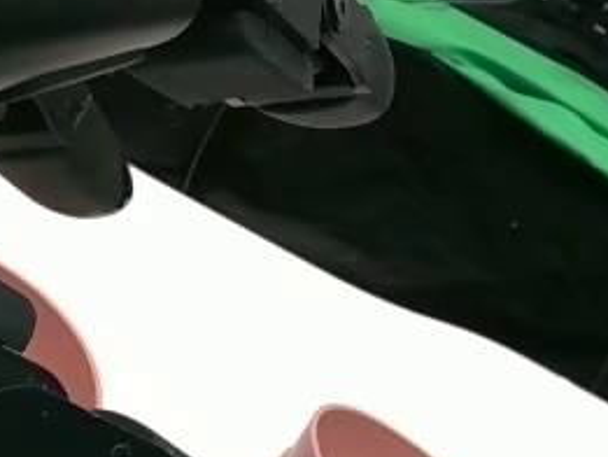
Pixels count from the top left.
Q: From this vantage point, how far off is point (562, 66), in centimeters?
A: Approximately 112.2 centimeters.
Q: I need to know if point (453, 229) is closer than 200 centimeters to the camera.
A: Yes.
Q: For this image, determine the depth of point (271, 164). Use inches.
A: Approximately 38.2 inches.
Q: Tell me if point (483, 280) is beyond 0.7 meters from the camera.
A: Yes.
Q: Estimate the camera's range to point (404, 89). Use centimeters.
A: Approximately 94.2 centimeters.
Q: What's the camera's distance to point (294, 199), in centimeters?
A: Approximately 98.9 centimeters.
